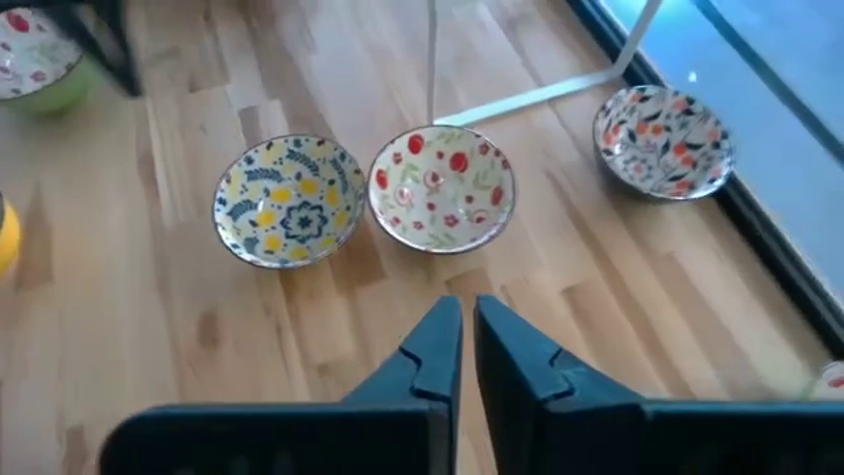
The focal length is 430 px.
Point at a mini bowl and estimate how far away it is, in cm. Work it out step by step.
Location: (663, 145)
Endpoints: (663, 87), (663, 198)
Apparent span = 198 - 87 = 111 px
True span ≈ 10.3 cm
Distance = focal length · true span / apparent span = 430 · 10.3 / 111 = 39.9 cm
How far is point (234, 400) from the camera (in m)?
0.329
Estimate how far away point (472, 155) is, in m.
0.381
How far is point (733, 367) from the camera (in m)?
0.348
